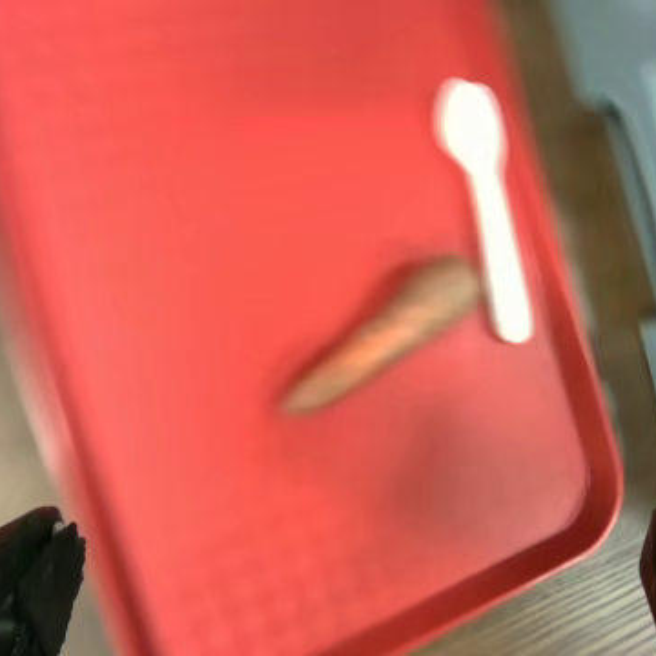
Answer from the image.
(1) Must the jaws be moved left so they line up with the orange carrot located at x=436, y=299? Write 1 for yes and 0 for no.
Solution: 0
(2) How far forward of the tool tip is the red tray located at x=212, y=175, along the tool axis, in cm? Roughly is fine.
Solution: 24 cm more.
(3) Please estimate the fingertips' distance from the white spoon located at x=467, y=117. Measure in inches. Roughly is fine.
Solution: Approximately 12 in.
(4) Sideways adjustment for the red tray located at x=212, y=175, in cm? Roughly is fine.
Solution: My estimate is 8 cm to the left.
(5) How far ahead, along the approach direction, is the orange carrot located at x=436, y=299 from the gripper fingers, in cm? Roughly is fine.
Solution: Looks like 22 cm.
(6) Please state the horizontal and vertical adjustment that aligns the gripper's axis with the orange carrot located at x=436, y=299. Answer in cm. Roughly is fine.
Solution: The gripper should go 4 cm to the right and 5 cm down.
